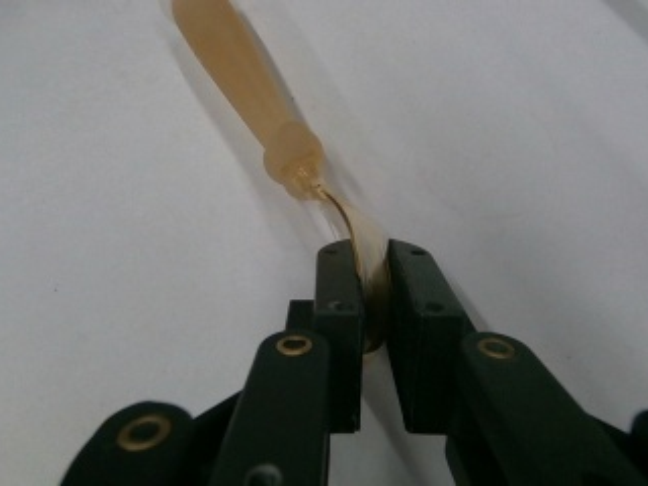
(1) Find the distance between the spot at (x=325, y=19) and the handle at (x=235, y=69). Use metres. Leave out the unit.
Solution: 0.038
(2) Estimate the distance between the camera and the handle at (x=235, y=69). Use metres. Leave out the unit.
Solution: 0.126
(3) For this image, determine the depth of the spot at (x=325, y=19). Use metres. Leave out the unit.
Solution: 0.143
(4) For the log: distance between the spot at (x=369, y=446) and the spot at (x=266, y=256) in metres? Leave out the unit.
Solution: 0.052
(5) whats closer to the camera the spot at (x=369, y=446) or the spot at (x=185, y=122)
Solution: spot at (x=369, y=446)
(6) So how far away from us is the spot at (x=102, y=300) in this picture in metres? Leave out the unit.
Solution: 0.116
